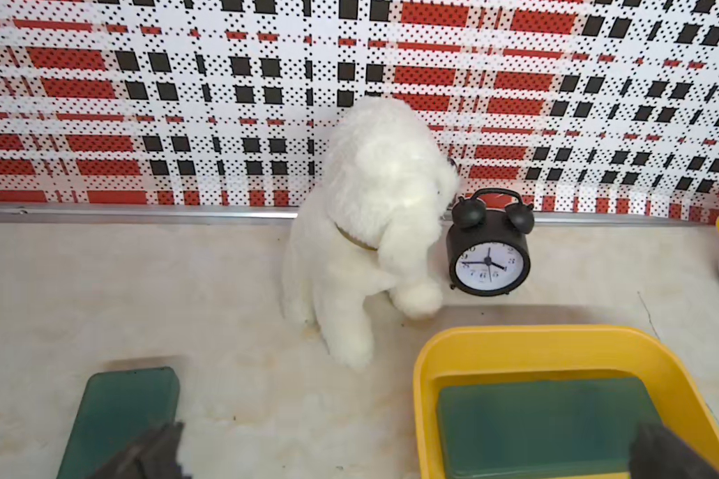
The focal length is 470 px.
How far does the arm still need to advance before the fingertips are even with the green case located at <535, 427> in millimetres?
roughly 204 mm
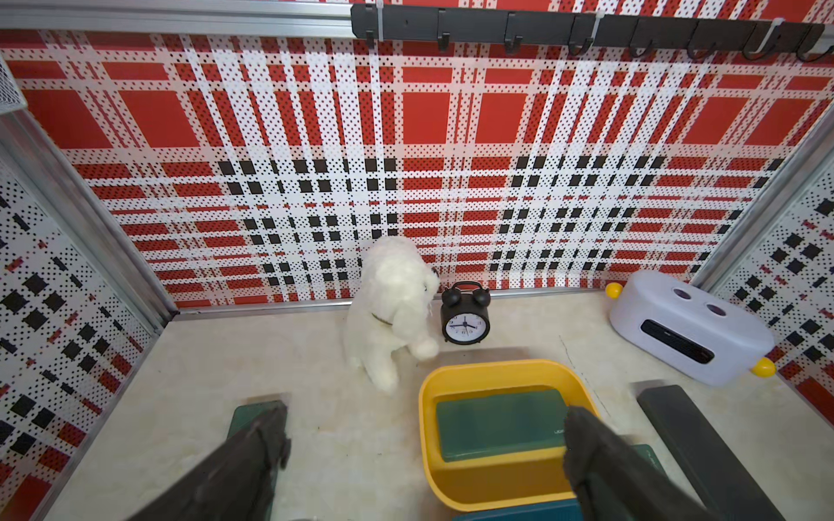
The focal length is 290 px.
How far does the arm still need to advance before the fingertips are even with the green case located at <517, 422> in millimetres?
roughly 213 mm
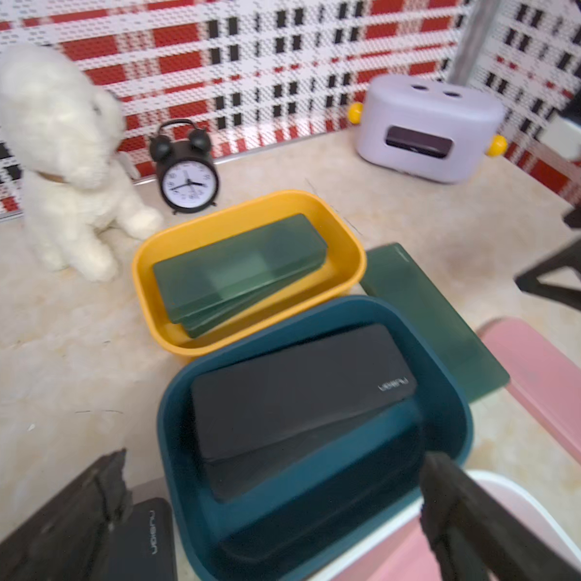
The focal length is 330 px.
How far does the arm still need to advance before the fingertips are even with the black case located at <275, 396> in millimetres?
roughly 148 mm
